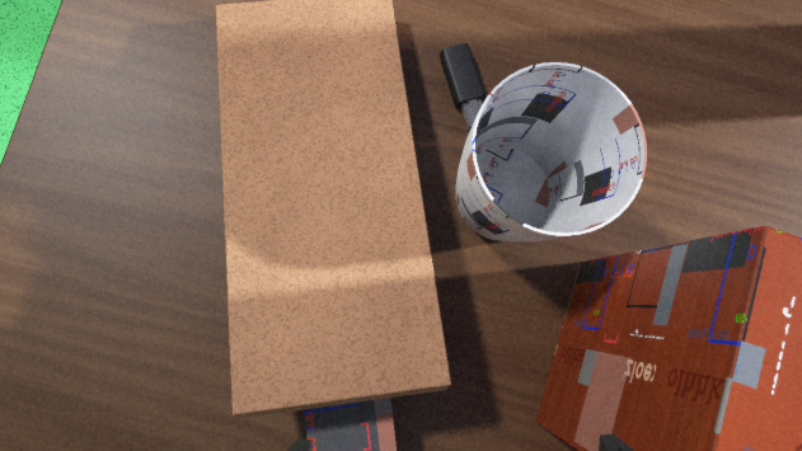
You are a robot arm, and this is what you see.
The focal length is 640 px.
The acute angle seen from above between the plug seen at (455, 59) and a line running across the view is 73 degrees.
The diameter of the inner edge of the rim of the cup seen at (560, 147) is 7.3 cm.
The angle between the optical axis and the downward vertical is 8 degrees.
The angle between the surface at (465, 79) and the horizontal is 0 degrees.
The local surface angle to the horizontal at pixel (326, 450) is 0 degrees.
